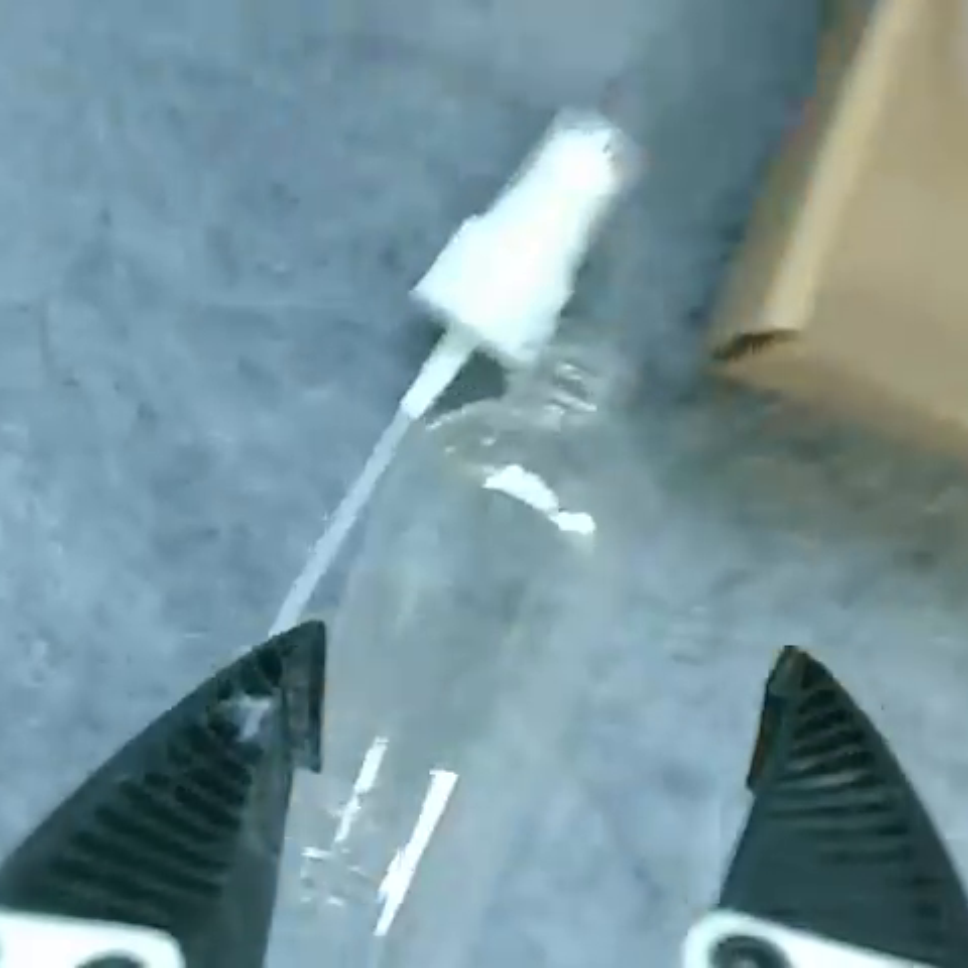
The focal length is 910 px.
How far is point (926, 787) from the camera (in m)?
0.165
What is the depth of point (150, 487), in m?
0.176
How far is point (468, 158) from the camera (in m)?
0.169
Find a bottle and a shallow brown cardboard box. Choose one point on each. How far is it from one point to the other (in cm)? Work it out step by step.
Bottle: pixel (470, 624), depth ≈ 17.2 cm
Shallow brown cardboard box: pixel (884, 297), depth ≈ 16.1 cm
Gap in the image plane ≈ 9.4 cm
Depth gap = 17.2 - 16.1 = 1.1 cm
Distance = sqrt(gap in the image plane^2 + depth gap^2) = sqrt(9.4^2 + 1.1^2) = 9.5 cm
